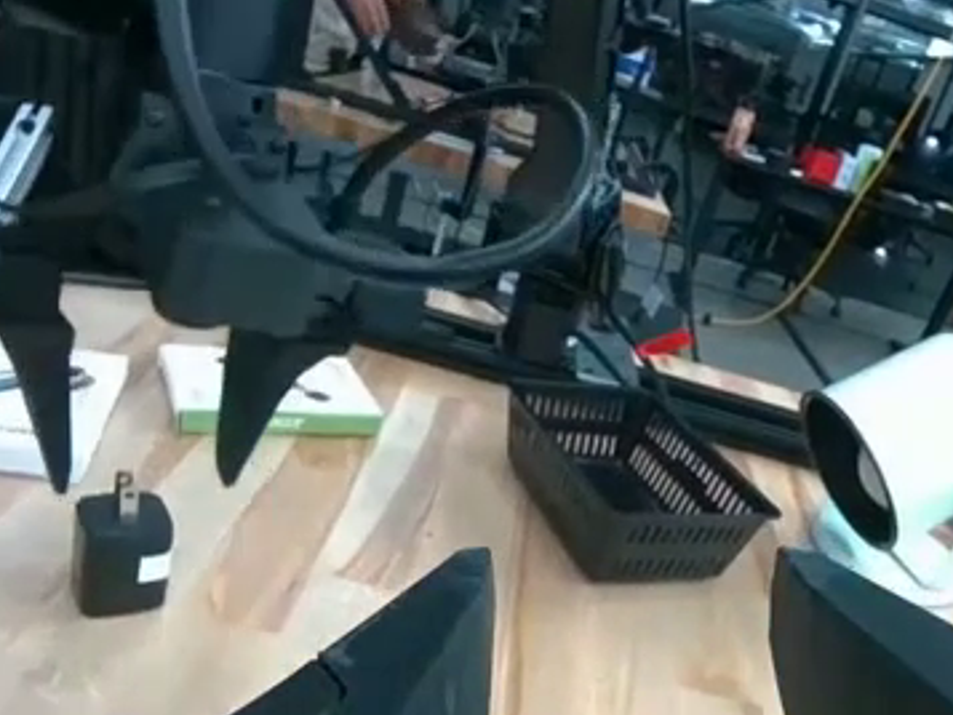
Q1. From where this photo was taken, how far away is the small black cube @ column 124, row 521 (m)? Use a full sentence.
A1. Seen from the camera, the small black cube @ column 124, row 521 lies at a depth of 0.333 m.

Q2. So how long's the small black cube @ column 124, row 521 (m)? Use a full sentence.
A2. Measured along its longest side, the small black cube @ column 124, row 521 is about 0.054 m.

